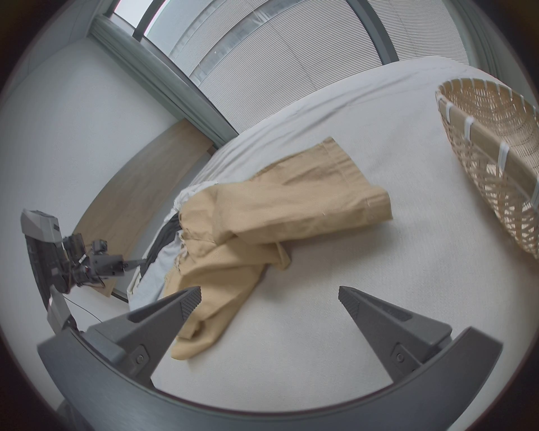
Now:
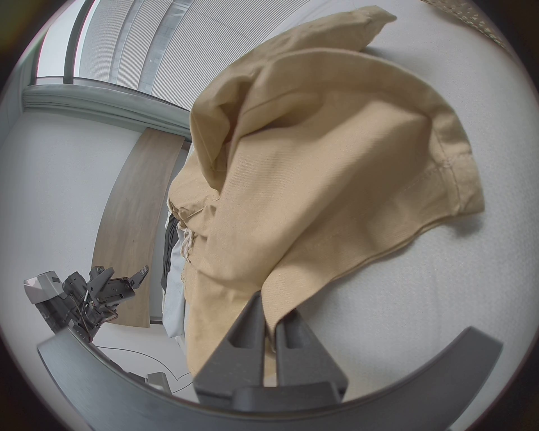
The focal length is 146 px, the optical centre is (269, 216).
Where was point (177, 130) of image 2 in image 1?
[209, 134]
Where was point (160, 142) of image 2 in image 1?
[190, 137]
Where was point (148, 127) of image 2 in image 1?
[186, 118]
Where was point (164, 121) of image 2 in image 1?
[202, 120]
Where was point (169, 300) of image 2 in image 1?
[144, 287]
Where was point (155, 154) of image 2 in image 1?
[181, 146]
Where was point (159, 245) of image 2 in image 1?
[151, 231]
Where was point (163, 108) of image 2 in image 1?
[206, 109]
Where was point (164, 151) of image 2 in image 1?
[190, 147]
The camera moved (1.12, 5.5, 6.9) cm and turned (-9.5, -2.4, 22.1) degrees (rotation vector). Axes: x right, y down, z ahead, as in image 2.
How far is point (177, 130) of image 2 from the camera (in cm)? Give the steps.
Same point in image 1: (209, 134)
Lens distortion: too large to triangulate
Depth ~ 104.0 cm
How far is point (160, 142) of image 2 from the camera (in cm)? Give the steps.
Same point in image 1: (190, 137)
Lens distortion: too large to triangulate
Depth ~ 98.4 cm
